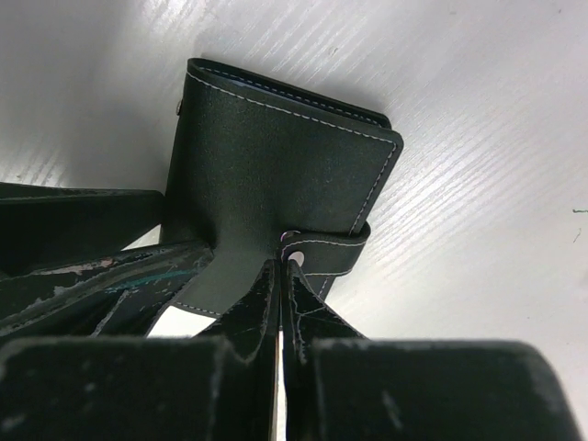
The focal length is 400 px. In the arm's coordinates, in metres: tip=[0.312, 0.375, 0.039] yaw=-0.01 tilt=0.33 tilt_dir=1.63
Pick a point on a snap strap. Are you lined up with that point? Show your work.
Snap strap: at (331, 254)
Where the gripper would land: (281, 249)
Gap right in the image ≈ 0.019 m
Gap up in the image ≈ 0.000 m
Image right, in the arm's axes = (cos(yaw), sin(yaw)) = (cos(-0.01), sin(-0.01)) = (1.000, -0.010)
Image up, in the arm's axes = (-sin(yaw), cos(yaw)) = (0.010, 1.000)
Move = gap right × image right + gap up × image up = 0.019 × (1.000, -0.010) + 0.000 × (0.010, 1.000) = (0.019, 0.000) m
Goal = tip + move = (0.312, 0.375) + (0.019, 0.000) = (0.331, 0.375) m
Distance to move = √(0.019² + 0.000²) = 0.019 m
Lined up (within 0.02 m)? 0.019 < 0.02, so yes
